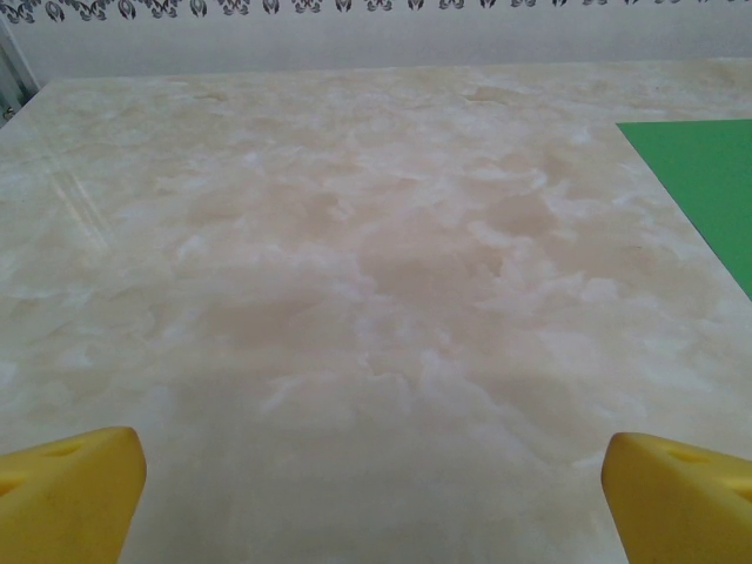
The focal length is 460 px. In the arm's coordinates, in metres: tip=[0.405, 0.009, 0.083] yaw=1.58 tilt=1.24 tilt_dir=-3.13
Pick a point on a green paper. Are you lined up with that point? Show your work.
Green paper: pixel (700, 159)
Where the gripper would land, going straight down: (370, 554)
Error right in the image ≈ 0.206 m
Error up in the image ≈ 0.218 m
Image right, in the arm's axes = (cos(yaw), sin(yaw)) = (cos(1.58), sin(1.58)) = (-0.009, 1.000)
Image up, in the arm's axes = (-sin(yaw), cos(yaw)) = (-1.000, -0.009)
Move = error right × image right + error up × image up = 0.206 × (-0.009, 1.000) + 0.218 × (-1.000, -0.009) = (-0.220, 0.204) m
New position = tip + move = (0.405, 0.009) + (-0.220, 0.204) = (0.185, 0.213) m
Distance to move = √((-0.220)² + 0.204²) = 0.300 m
Lined up (within 0.02 m)? 0.300 ≥ 0.02, so no
